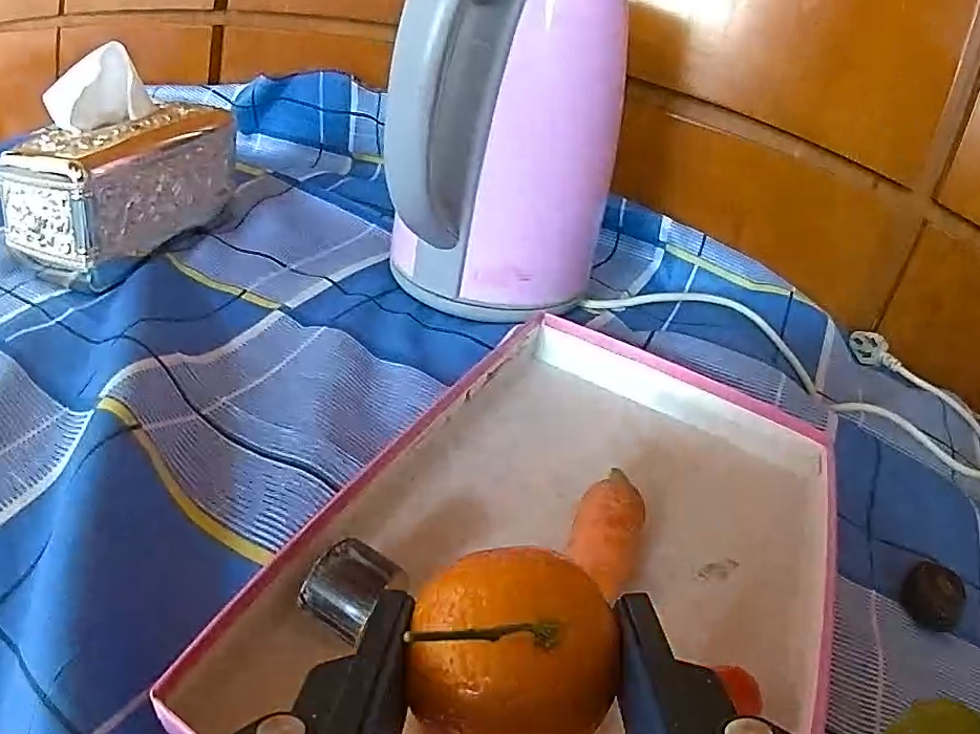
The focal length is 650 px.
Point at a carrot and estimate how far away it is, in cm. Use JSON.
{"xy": [606, 530], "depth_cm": 24.4}
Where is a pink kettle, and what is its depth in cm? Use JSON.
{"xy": [507, 74], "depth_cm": 31.3}
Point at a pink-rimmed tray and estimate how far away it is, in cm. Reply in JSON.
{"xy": [735, 477], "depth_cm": 33.0}
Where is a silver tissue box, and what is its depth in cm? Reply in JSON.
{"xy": [93, 202], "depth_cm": 32.8}
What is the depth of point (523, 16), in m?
0.295
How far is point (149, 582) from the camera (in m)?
0.199
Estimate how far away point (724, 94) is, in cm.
47.1
